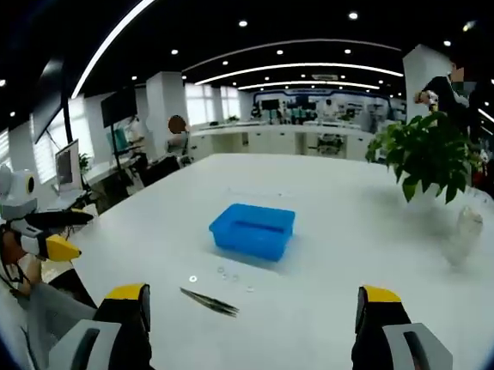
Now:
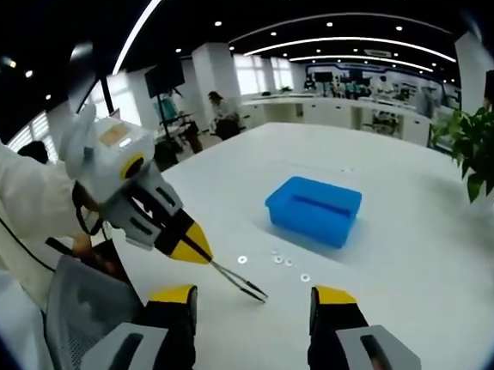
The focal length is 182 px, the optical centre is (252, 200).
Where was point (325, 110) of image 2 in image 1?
[269, 137]
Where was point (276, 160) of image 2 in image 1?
[219, 190]
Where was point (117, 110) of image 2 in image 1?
[76, 140]
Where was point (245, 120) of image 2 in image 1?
[192, 151]
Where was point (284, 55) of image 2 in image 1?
[234, 84]
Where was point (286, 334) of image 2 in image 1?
[239, 337]
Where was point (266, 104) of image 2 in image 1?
[213, 134]
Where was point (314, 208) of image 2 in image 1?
[254, 229]
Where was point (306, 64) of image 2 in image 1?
[254, 93]
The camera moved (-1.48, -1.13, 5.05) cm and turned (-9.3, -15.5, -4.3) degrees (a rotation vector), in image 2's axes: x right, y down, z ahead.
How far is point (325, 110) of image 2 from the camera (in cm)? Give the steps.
In image 1: (269, 137)
Lens distortion: too large to triangulate
Depth by eye ~ 221.7 cm
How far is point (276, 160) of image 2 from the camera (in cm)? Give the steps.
In image 1: (219, 190)
Lens distortion: small
Without the rotation = (219, 190) rotated by (9.3, 15.5, 4.3) degrees = (270, 159)
Shift in x = 270 - 276 = -6 px, too small to triangulate
Depth by eye ~ 62.1 cm
